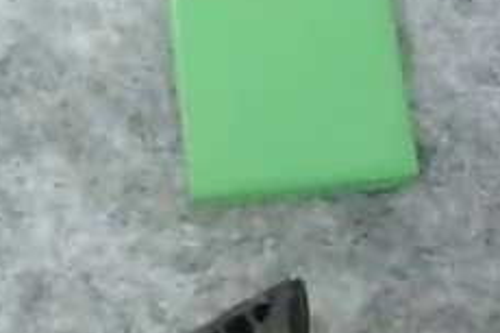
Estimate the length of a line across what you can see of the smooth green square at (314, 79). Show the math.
True size ≈ 3.6 cm
Opposite edges: (177, 92), (405, 72)
Apparent size = √((405 - 177)² + (92 - 72)²) = 229 px
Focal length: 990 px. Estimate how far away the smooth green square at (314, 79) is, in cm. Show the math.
Distance = focal length · true size / apparent size = 990 · 3.6 / 229 = 15.6 cm
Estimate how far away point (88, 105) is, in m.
0.16
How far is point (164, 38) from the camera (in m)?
0.16
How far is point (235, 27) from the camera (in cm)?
15.6
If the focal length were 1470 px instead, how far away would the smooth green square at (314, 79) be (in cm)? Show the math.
Distance = focal length · true size / apparent size = 1470 · 3.6 / 229 = 23.1 cm
